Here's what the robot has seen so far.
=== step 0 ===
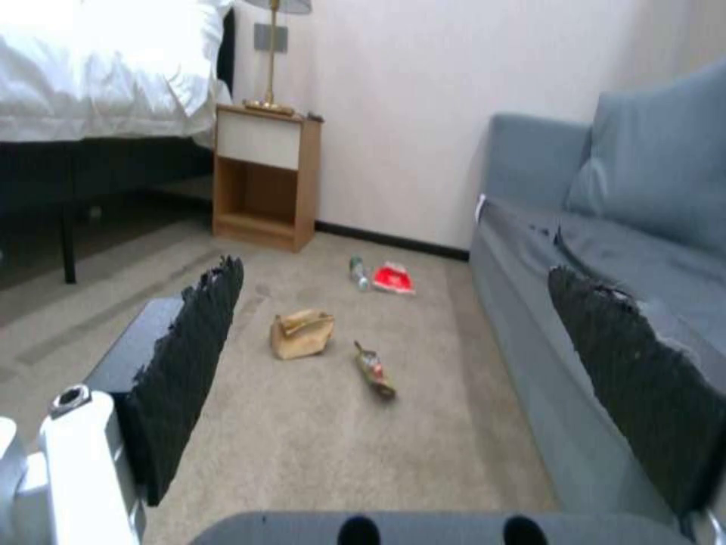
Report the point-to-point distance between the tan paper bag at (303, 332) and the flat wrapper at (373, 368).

19.9 centimeters.

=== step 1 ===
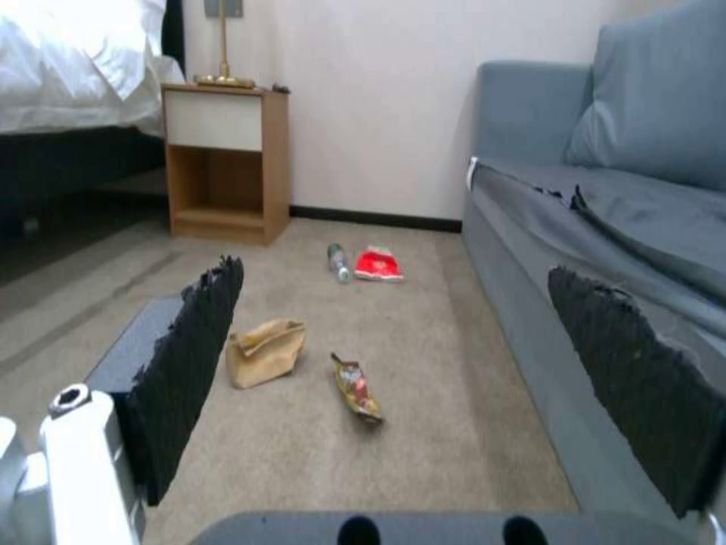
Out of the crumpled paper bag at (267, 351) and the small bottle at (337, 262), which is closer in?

The crumpled paper bag.

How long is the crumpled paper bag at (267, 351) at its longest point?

16.7 centimeters.

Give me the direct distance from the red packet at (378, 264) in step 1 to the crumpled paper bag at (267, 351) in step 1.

55.0 centimeters.

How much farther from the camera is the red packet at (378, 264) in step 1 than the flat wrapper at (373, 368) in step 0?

31.9 centimeters.

